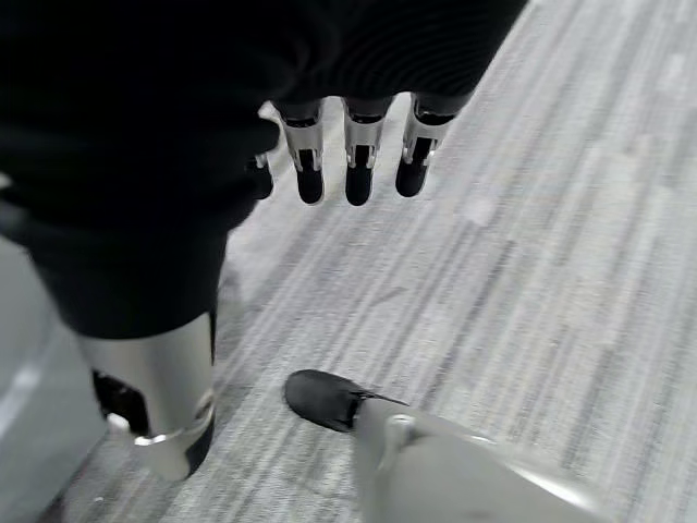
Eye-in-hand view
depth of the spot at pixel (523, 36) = 26.3 inches
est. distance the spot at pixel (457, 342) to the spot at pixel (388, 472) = 11.5 inches
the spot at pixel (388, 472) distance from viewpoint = 9.1 inches
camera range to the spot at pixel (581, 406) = 17.8 inches
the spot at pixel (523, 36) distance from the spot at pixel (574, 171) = 12.4 inches
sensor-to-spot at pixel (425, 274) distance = 20.5 inches
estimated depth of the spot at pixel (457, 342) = 19.1 inches
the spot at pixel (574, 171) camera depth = 22.1 inches
